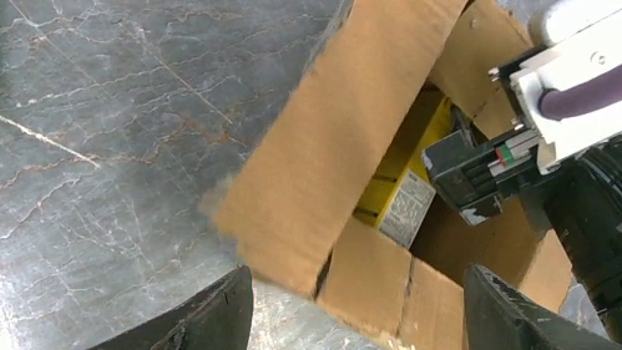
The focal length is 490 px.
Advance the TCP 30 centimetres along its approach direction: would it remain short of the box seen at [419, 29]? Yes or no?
No.
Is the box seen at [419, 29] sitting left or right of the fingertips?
Right.
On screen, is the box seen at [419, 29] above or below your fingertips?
Above.
